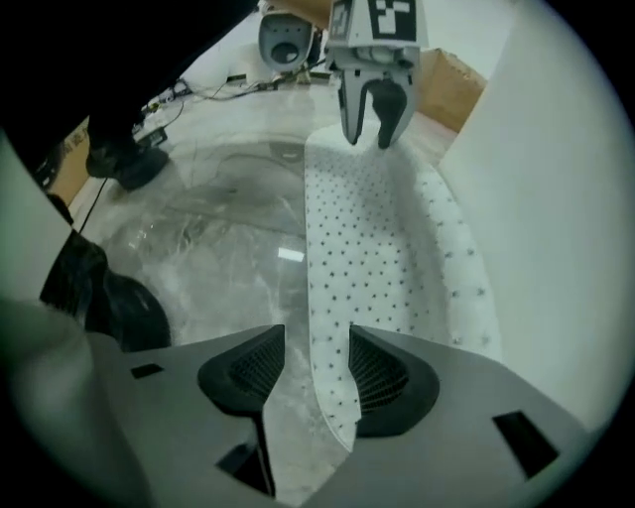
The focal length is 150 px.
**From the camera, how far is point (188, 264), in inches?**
5.3 inches

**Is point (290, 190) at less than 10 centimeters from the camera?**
Nope

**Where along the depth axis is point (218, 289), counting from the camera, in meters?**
0.129 meters

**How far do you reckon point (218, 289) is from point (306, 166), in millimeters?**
211 millimeters

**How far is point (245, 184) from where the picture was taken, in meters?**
0.193 meters

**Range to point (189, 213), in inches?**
6.4 inches

